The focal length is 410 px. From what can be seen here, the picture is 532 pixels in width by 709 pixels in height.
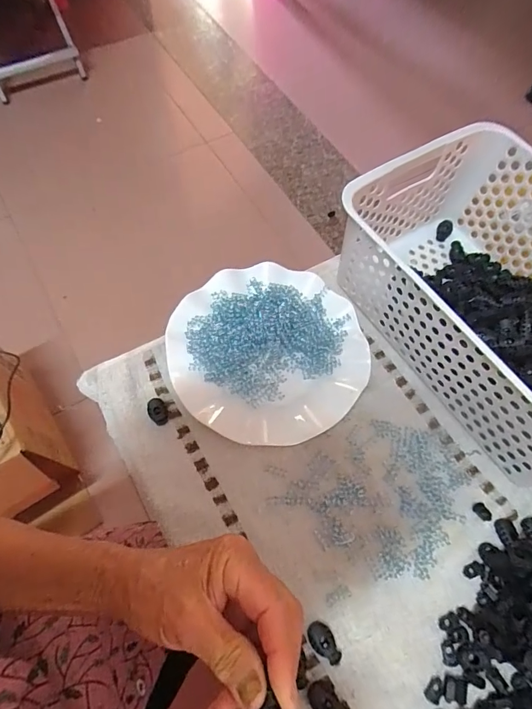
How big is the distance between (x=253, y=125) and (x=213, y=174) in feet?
0.671

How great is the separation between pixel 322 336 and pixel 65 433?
2.280ft

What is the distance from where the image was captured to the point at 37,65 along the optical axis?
1.249 meters

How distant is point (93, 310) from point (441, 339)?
2.001m

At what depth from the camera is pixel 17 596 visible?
11.00 inches

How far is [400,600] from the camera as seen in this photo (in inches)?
12.54

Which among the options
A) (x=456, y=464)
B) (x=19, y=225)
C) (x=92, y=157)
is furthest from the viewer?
(x=19, y=225)

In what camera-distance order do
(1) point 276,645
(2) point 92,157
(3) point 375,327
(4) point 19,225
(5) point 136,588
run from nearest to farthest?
(1) point 276,645
(5) point 136,588
(3) point 375,327
(2) point 92,157
(4) point 19,225

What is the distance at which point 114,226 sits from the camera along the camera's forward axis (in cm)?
168.0

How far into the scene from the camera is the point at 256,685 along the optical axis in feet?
0.717

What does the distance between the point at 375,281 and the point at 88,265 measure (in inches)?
68.19

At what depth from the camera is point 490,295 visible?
43.2cm

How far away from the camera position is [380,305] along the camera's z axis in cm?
39.5

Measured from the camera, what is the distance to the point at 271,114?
1.389m

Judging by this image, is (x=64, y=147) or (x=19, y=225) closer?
(x=64, y=147)

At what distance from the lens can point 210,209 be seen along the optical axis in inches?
61.57

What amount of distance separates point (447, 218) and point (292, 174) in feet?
2.805

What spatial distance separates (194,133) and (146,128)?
0.164 meters

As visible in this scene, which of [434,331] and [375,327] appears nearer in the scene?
[434,331]

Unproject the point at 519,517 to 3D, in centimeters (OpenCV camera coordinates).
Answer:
(21.7, 14.0, 35.0)

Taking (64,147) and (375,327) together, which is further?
(64,147)

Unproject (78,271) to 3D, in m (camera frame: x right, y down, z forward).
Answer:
(-0.848, -0.375, 1.843)

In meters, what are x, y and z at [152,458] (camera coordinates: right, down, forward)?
(-0.099, 0.090, 0.355)
